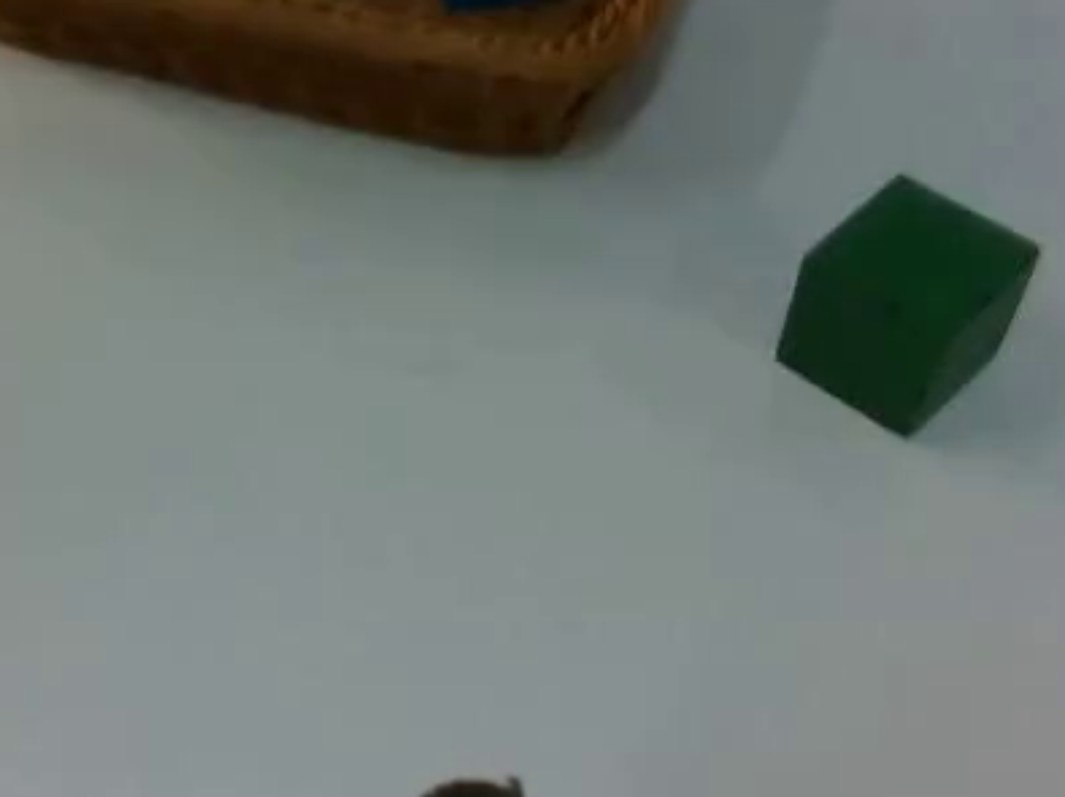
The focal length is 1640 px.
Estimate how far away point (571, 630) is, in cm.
45.7
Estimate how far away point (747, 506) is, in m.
0.482
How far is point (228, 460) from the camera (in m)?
0.500
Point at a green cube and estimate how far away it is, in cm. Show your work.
Position in the image: (906, 298)
Edges: (846, 404), (955, 202)
Apparent span = √((955 - 846)² + (404 - 202)²) = 230 px
Real span ≈ 6.6 cm
Distance = focal length × real span / apparent span = 1640 × 6.6 / 230 = 47.1 cm
